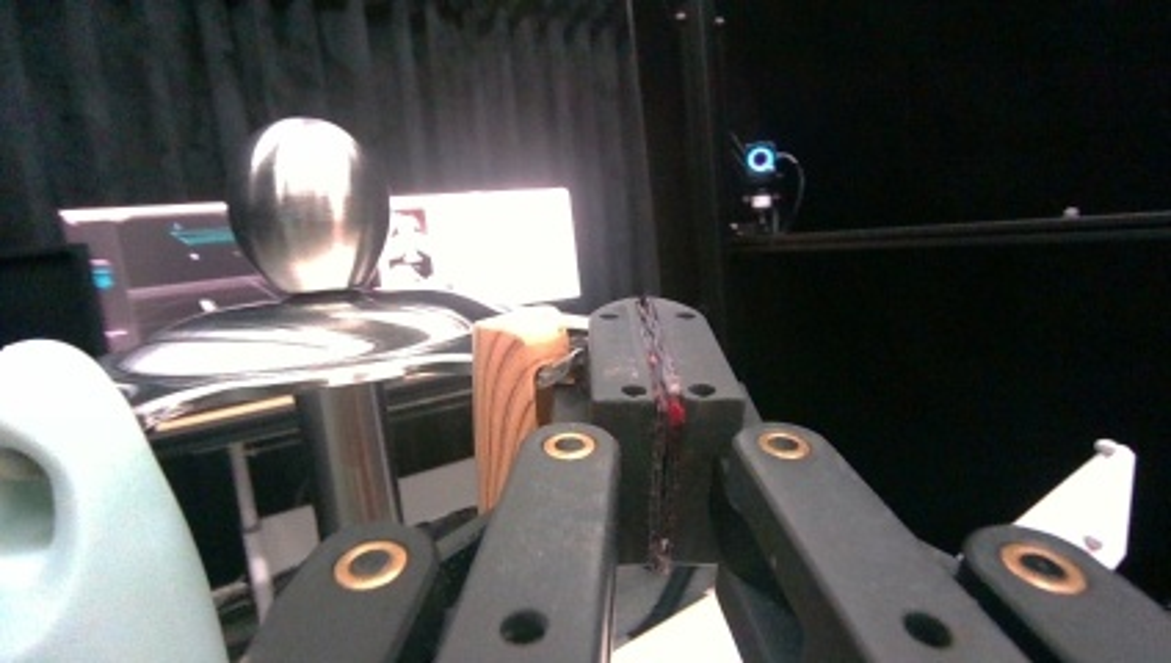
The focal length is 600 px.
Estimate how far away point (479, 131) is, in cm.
220.5
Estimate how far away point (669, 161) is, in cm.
150.8
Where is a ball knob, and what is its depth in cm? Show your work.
Location: (307, 194)
Edges: (309, 120), (309, 291)
Apparent span = 291 - 120 = 171 px
Actual span ≈ 3.4 cm
Distance from the camera = focal length · actual span / apparent span = 600 · 3.4 / 171 = 11.9 cm
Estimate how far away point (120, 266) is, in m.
1.281
